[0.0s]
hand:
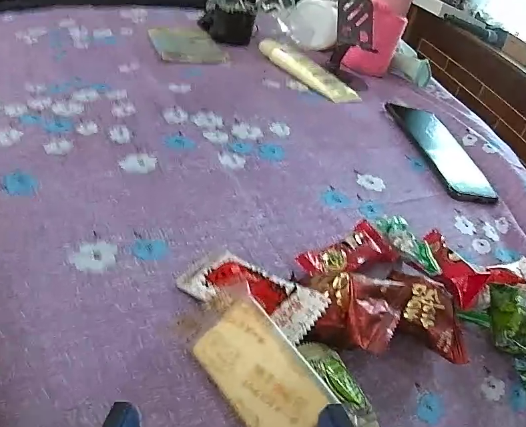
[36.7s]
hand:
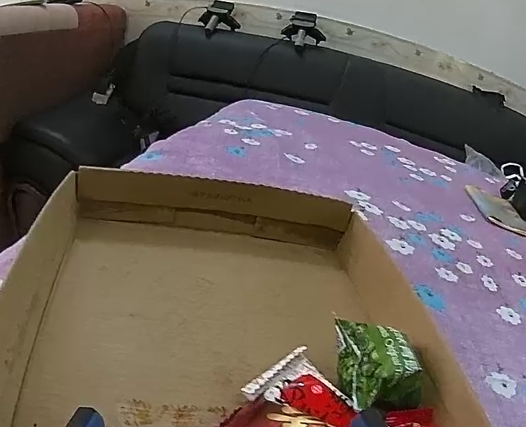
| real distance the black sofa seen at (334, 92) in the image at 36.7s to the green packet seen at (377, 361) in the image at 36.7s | 139.6 cm |
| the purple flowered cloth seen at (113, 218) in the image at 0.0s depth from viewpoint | 23.6 cm |
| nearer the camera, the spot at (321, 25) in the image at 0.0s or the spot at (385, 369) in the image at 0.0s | the spot at (385, 369) in the image at 0.0s |
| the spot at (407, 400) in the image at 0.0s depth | 19.0 cm |
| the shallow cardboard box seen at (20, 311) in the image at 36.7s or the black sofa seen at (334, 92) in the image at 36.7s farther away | the black sofa |
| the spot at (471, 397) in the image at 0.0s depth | 20.1 cm |
